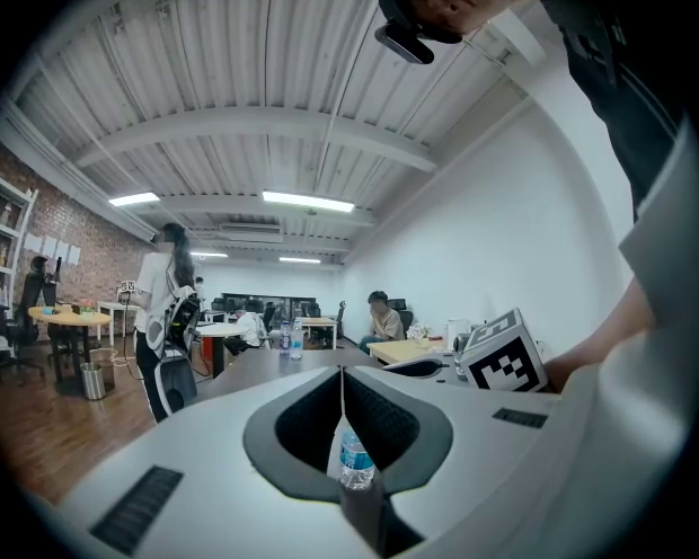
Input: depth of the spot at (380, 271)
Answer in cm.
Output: 346.7
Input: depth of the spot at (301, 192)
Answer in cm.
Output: 277.7
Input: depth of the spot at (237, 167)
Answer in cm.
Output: 200.9
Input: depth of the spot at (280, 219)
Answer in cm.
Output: 372.7
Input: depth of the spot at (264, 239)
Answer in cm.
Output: 392.1
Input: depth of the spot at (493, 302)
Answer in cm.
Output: 133.3
